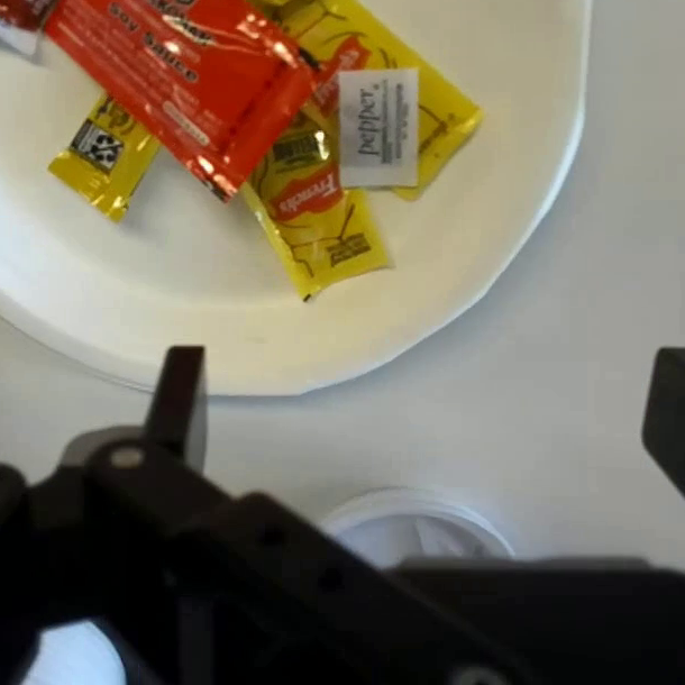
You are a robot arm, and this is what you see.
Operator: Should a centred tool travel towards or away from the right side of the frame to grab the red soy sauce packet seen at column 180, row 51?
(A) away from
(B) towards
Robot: A
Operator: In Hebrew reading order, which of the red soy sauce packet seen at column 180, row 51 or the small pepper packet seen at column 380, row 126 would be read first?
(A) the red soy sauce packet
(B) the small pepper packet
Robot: B
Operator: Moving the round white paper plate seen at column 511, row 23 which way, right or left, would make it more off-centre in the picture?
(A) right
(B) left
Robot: A
